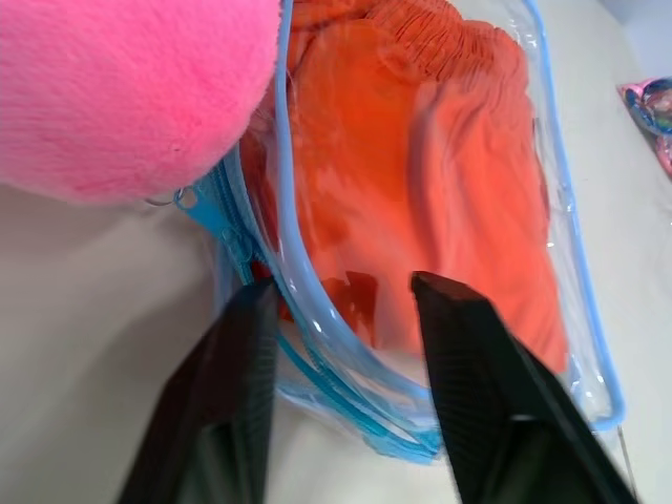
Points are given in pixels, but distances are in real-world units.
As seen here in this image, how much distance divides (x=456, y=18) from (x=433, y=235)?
115 mm

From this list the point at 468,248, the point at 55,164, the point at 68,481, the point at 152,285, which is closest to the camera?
the point at 55,164

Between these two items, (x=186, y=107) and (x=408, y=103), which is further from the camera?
(x=408, y=103)

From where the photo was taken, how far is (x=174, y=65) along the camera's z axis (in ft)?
0.22

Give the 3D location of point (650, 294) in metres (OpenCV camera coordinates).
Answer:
(0.251, 0.032, 0.322)

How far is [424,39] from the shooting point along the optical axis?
0.17 metres

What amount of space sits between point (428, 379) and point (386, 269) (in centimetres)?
3.9

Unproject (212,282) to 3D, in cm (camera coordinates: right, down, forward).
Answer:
(-3.3, 0.8, 11.5)

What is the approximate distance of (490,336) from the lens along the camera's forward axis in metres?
0.07

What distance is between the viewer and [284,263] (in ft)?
0.32

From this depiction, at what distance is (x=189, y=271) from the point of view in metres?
0.12

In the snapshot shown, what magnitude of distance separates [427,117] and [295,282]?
0.295ft

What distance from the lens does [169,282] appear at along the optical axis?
11.4cm

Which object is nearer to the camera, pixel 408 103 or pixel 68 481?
pixel 68 481

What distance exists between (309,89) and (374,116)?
2.6 cm

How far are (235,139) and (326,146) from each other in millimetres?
44

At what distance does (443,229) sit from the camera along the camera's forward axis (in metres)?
0.14

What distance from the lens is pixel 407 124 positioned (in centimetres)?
14.7

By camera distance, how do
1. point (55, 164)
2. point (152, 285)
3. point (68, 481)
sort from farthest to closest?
point (152, 285), point (68, 481), point (55, 164)

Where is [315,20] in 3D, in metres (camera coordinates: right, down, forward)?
(-0.005, -0.079, 0.140)

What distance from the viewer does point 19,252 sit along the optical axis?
0.323 feet
